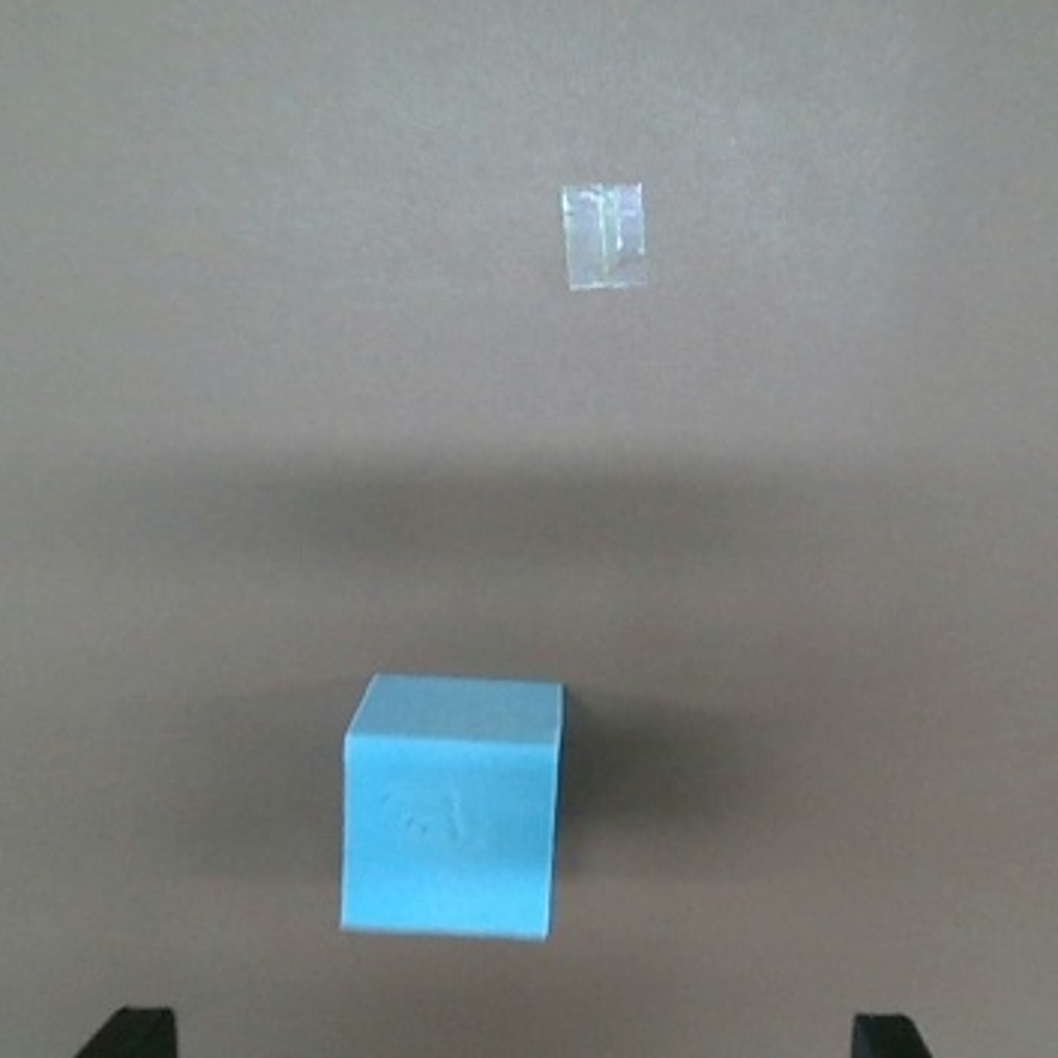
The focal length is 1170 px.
need width of the blue block near [451, 759]
[a] 4.6 inches
[b] 6.4 inches
[c] 3.2 inches
[d] 2.3 inches
[d]
At what distance from the camera does the blue block near [451, 759] appear?
[a] 24.4 inches
[b] 12.7 inches
[c] 46.9 inches
[b]
